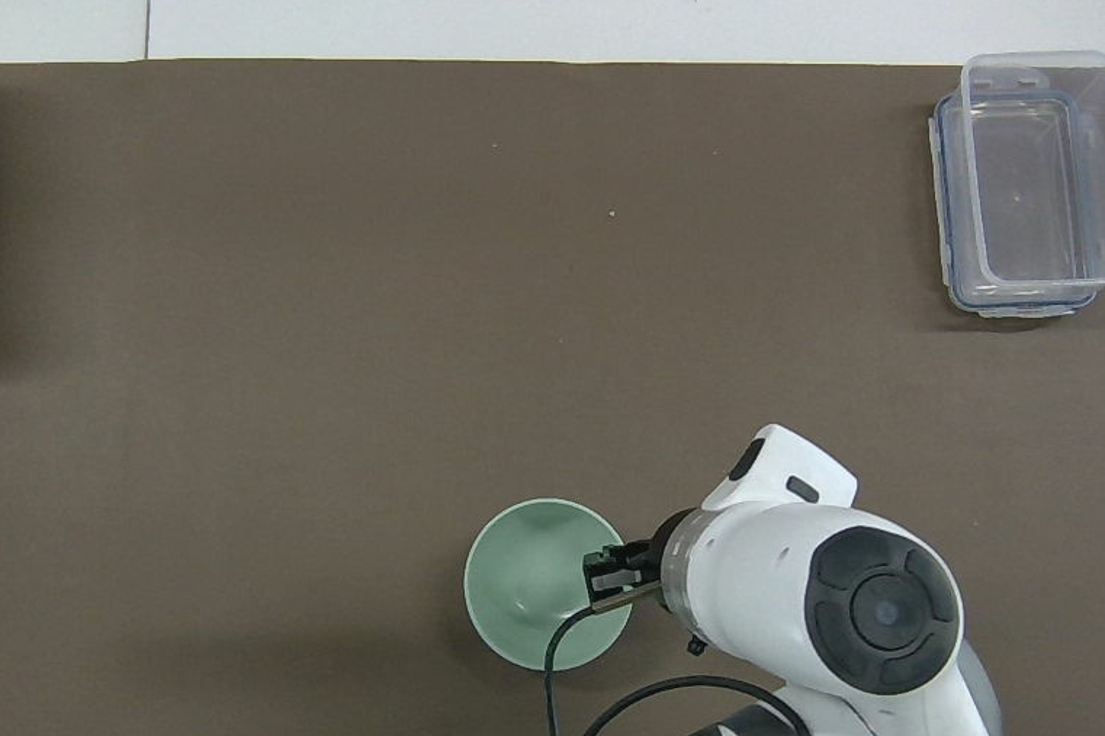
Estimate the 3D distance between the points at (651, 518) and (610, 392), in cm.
11.7
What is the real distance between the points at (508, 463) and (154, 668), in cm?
34.6
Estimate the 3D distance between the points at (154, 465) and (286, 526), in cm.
12.6
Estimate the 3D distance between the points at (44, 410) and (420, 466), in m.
0.332
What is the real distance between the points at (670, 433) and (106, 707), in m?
0.531
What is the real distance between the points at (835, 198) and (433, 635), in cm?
52.3
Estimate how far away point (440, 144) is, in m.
0.890
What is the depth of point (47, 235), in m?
0.882
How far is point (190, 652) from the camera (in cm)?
84.2
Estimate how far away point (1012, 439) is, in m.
0.856
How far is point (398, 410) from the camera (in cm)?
86.9
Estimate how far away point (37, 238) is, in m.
0.882
